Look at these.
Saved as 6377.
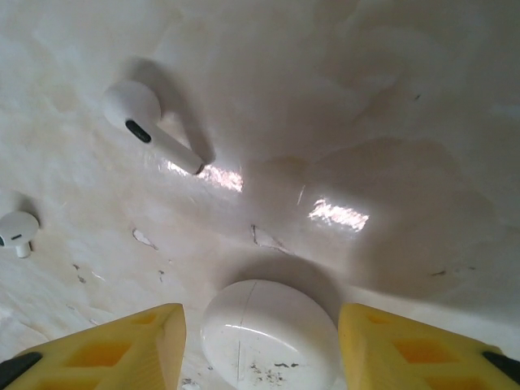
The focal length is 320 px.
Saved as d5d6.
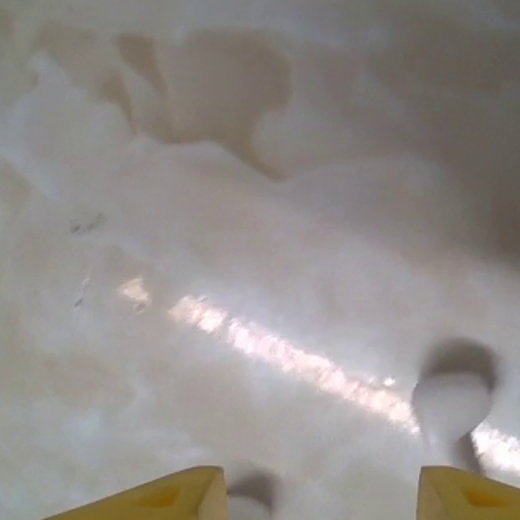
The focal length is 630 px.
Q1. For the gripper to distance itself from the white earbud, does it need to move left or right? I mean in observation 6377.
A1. Right

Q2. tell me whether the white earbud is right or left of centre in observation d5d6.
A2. Right

